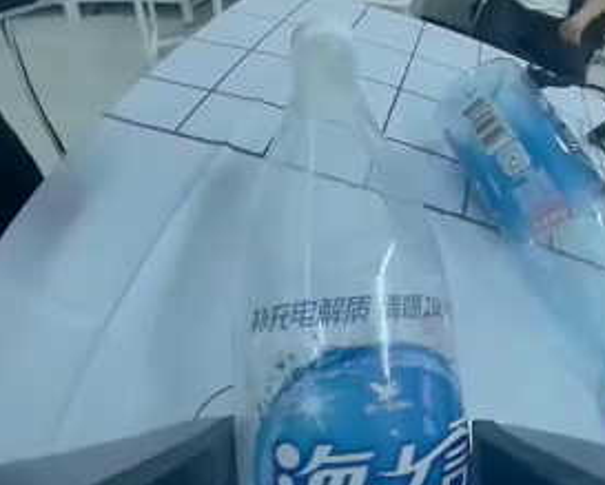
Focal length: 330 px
point 176,107 distance to camera:
238 mm
distance point 173,331 to point 176,107:
165 mm
sensor-to-point 173,331 distance:
158 mm
point 601,71 depth from viewpoint:
1307 mm
point 537,145 depth value:
149 mm
point 105,238 or point 244,80 farther away:
point 244,80
camera-to-point 149,382 distance:
146 mm
straight-line distance point 244,80 to point 537,145:
213 mm
